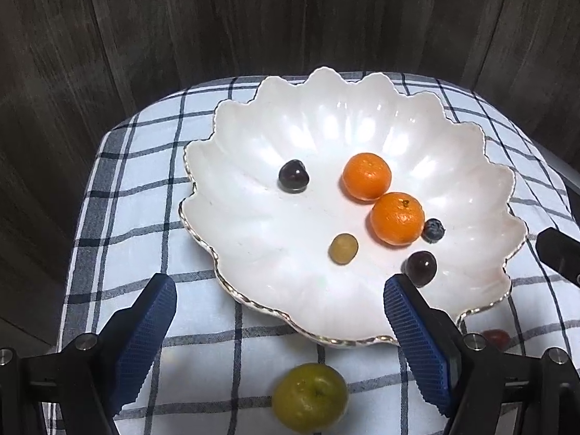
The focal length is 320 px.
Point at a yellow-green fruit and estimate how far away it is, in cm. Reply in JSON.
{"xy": [310, 399], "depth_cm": 15.5}
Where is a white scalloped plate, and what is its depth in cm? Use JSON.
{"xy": [267, 239], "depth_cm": 26.5}
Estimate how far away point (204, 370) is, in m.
0.200
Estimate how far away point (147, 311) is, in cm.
8.8
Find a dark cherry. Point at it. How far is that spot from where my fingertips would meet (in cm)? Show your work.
Where the fingertips would meet: pixel (279, 277), depth ≈ 13.1 cm
Dark cherry: pixel (293, 178), depth ≈ 28.6 cm
Ahead = object depth - fingertip depth = 28.6 - 13.1 = 15.5 cm
Right of the fingertips ≈ 1.3 cm
Down from the fingertips ≈ -4.8 cm
Distance = sqrt(ahead^2 + right^2 + down^2) = sqrt(15.5^2 + 1.3^2 + (-4.8)^2) = 16.3 cm
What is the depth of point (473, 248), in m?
0.236
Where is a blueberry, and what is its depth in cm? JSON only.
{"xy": [432, 232], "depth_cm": 25.8}
